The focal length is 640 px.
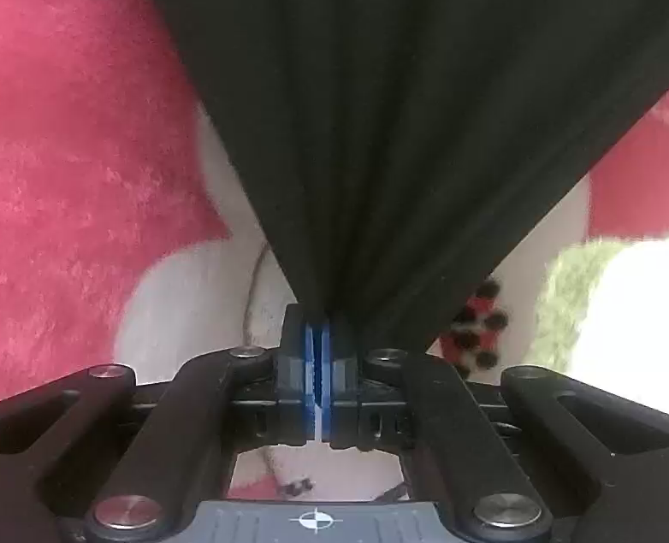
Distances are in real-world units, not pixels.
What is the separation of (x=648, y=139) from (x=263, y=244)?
0.206m

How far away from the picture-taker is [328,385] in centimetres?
10.7

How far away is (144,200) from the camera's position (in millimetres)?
165

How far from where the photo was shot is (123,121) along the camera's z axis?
16.0cm

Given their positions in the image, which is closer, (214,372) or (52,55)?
(214,372)

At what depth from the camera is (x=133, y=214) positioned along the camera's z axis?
16.4 centimetres

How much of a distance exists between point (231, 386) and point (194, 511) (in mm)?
32

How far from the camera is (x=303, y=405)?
0.338 feet

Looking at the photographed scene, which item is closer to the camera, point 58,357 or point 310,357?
point 310,357

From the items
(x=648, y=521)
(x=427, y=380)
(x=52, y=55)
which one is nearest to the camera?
(x=648, y=521)

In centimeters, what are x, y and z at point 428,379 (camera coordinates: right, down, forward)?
(1.5, 1.7, 10.0)

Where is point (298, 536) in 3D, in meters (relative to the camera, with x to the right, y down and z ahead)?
(-0.004, 0.029, 0.065)

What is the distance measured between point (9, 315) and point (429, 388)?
10.8 centimetres

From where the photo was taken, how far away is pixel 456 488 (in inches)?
2.78

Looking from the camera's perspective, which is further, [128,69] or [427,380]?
[128,69]

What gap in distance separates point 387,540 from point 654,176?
281mm

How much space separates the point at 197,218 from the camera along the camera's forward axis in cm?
17.4

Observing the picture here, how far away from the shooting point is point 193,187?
173mm

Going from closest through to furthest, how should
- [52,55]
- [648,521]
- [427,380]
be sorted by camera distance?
1. [648,521]
2. [427,380]
3. [52,55]

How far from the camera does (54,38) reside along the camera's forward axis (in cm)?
14.5

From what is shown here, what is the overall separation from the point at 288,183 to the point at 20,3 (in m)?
0.084

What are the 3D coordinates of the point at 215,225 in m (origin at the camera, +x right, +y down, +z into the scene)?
(-0.033, -0.013, 0.177)
